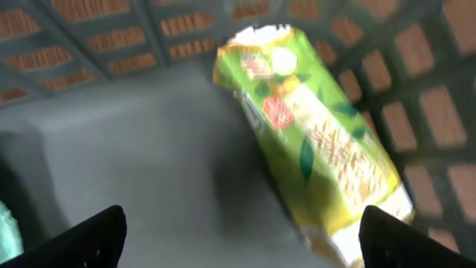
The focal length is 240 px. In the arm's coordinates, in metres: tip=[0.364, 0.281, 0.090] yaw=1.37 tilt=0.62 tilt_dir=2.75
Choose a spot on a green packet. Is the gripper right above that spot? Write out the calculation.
Green packet: at (312, 141)
Going straight down, the gripper lands at: (222, 199)
Error right in the picture ≈ 0.044 m
Error up in the picture ≈ 0.034 m
Picture right, in the arm's axes = (cos(yaw), sin(yaw)) = (cos(1.37), sin(1.37)) = (0.199, 0.980)
Picture up, in the arm's axes = (-sin(yaw), cos(yaw)) = (-0.980, 0.199)
Move = error right × picture right + error up × picture up = 0.044 × (0.199, 0.980) + 0.034 × (-0.980, 0.199) = (-0.025, 0.050) m
Target = tip + move = (0.364, 0.281) + (-0.025, 0.050) = (0.339, 0.331) m
Length of the move = √((-0.025)² + 0.050²) = 0.056 m
Lined up (within 0.02 m)? 0.056 ≥ 0.02, so no
